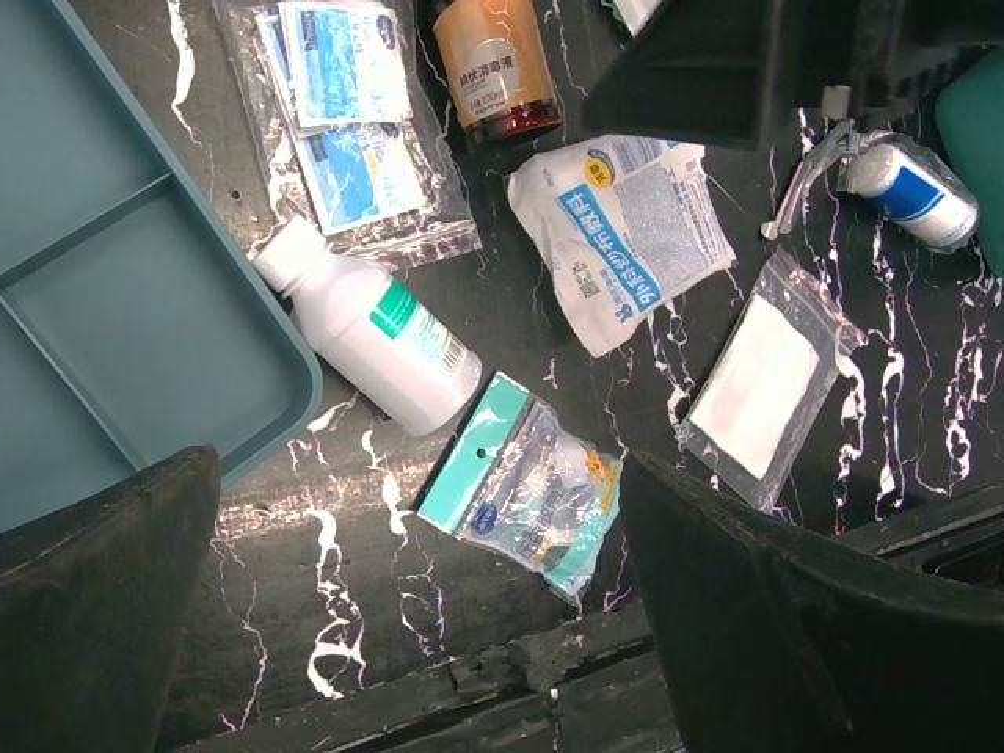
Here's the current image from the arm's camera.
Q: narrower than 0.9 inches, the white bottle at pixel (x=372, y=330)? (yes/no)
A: no
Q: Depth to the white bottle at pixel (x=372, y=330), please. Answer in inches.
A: 10.3 inches
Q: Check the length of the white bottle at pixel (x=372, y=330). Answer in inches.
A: 3.9 inches
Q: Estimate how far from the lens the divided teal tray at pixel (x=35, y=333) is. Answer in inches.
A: 10.2 inches
